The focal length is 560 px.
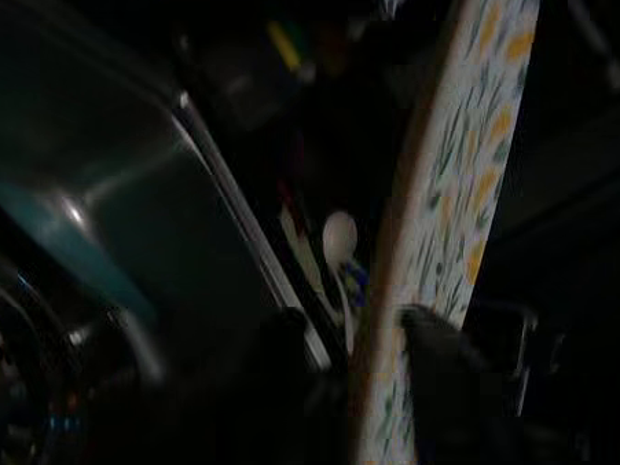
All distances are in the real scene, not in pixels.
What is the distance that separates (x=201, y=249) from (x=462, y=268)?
50.3 cm

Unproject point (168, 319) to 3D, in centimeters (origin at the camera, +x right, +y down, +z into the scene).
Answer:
(-17.0, 10.5, 66.1)

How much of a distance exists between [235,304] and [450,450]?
59.2 centimetres

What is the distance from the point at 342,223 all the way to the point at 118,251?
0.33m

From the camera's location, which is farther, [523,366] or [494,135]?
[523,366]

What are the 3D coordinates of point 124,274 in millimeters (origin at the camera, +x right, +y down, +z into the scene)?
(-223, 50, 663)

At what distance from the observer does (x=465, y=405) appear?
0.08 metres

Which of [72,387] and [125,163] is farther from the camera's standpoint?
[125,163]

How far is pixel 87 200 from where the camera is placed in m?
0.64

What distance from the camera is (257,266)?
0.66 metres

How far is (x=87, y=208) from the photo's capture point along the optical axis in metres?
0.65

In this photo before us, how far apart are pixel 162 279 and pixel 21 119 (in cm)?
25.3

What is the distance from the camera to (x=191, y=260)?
66.7 centimetres

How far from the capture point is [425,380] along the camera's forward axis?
89mm

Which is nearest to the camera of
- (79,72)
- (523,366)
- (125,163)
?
(523,366)

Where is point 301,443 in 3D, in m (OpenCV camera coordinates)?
(-0.001, 0.031, 0.079)

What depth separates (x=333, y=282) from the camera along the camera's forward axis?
76.4 centimetres

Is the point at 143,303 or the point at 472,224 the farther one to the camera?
the point at 143,303

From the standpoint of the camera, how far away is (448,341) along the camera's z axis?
98 millimetres

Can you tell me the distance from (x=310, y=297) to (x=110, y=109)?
310mm

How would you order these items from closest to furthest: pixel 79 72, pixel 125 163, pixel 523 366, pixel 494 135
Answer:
pixel 494 135 < pixel 523 366 < pixel 79 72 < pixel 125 163

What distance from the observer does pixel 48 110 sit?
499 mm

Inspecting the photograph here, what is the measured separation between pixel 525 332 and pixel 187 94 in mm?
483
